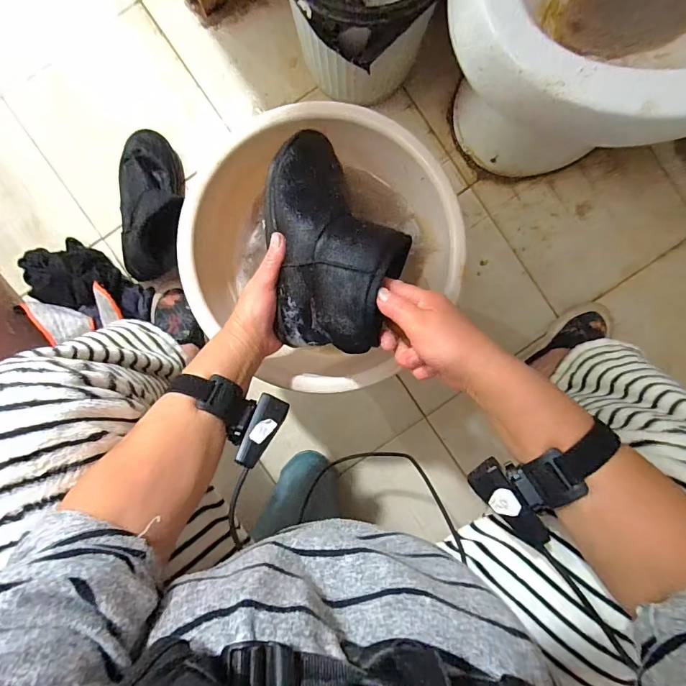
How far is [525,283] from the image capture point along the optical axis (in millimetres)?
758

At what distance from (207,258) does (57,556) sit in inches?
13.78

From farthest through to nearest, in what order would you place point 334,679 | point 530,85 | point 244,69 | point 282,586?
point 244,69, point 530,85, point 282,586, point 334,679

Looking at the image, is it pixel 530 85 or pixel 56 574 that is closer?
pixel 56 574

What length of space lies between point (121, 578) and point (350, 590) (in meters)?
0.15

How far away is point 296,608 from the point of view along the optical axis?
24.1 cm

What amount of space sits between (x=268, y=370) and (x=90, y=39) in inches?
28.22

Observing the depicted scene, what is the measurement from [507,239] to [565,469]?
55.6 centimetres

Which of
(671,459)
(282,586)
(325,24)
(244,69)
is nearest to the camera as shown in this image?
(282,586)

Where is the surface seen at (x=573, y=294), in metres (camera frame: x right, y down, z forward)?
(0.420, -0.089, 0.754)

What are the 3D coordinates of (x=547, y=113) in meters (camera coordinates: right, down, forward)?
(0.191, -0.214, 0.386)

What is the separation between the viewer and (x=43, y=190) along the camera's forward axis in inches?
29.15

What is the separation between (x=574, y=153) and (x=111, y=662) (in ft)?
2.88

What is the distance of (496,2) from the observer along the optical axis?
1.176ft

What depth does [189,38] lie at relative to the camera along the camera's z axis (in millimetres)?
732

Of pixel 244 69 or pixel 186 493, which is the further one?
pixel 244 69

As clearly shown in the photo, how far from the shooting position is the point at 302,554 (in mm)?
317

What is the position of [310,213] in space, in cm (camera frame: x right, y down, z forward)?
(-3.3, -13.1, 42.1)

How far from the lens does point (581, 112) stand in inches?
14.52

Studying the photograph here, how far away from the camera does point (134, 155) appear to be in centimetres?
68.0

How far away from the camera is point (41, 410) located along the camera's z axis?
0.30 m

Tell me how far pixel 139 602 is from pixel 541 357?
676 millimetres

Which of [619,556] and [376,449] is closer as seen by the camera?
[619,556]
